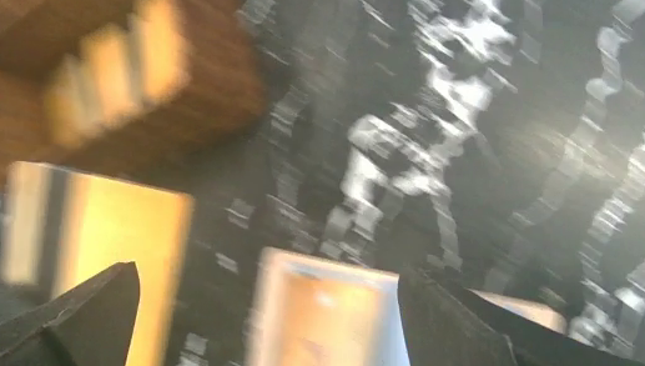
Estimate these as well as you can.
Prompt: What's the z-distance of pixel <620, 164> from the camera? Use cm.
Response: ~25.8cm

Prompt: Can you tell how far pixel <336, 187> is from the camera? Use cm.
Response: ~31.5cm

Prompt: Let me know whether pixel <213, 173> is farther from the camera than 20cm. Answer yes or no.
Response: yes

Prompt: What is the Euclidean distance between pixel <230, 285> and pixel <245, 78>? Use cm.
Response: ~12.9cm

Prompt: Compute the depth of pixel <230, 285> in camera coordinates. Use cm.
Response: ~33.9cm

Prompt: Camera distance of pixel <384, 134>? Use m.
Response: ~0.306m

